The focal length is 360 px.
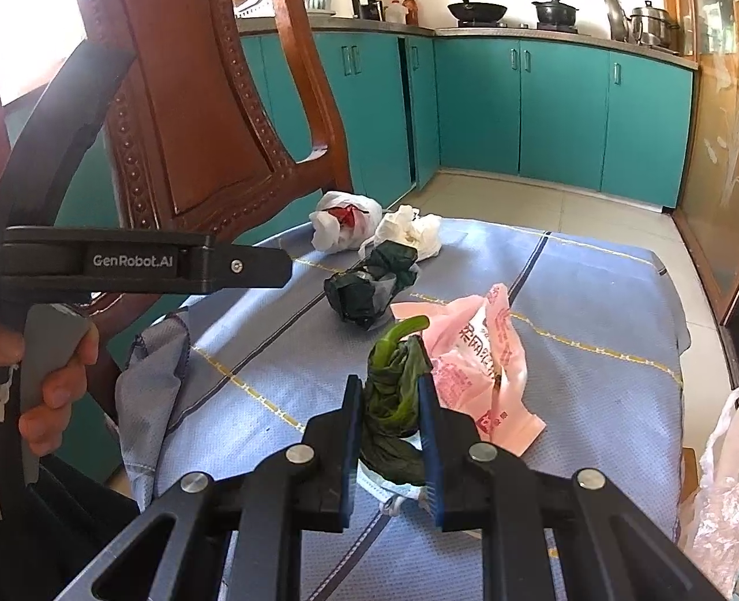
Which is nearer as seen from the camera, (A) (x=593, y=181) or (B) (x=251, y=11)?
(B) (x=251, y=11)

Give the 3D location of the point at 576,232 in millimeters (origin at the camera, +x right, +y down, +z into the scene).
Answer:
(799, -263, 1197)

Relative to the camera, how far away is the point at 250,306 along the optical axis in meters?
0.345

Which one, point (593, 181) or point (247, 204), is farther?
point (593, 181)

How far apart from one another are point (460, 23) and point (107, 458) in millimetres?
2281

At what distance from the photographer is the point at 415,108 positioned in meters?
1.372

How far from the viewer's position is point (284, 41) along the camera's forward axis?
347 millimetres

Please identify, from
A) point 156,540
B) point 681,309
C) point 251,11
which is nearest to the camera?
point 156,540

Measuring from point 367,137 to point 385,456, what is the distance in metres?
1.217

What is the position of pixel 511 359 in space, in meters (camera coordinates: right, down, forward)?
(0.082, 0.035, 0.194)

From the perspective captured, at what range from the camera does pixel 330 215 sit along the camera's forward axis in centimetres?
32.8

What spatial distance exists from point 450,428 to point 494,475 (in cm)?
2.2

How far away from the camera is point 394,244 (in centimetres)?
28.3

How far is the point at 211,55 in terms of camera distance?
10.44 inches

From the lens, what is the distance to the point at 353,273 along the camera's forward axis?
0.913 ft

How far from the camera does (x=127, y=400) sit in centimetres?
21.7

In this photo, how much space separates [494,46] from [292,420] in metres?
1.721

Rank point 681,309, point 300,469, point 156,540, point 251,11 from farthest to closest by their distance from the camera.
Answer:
point 251,11 > point 681,309 > point 300,469 > point 156,540

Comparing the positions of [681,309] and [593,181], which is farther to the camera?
[593,181]

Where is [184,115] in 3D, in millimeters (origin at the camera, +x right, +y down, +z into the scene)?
(-171, -166, 260)

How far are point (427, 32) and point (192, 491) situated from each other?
1.778 meters

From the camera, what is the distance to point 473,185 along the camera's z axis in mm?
1623

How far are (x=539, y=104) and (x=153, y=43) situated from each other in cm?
161.2
